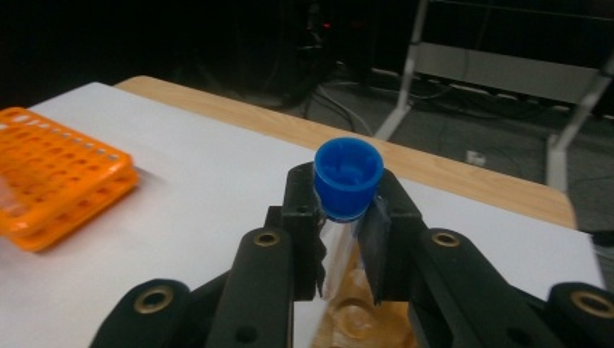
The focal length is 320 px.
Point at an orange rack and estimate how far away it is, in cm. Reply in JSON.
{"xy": [67, 174], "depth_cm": 32.2}
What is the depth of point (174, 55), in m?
1.554
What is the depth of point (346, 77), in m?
2.095
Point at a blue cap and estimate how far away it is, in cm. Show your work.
Position in the image: (348, 164)
Opposite edges: (348, 138), (348, 221)
Size in pixels = 221 - 138 = 83 px
True size ~ 2.3 cm
Distance from the camera = focal length * true size / size in pixels = 320 * 2.3 / 83 = 8.9 cm
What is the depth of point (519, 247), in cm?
30.9
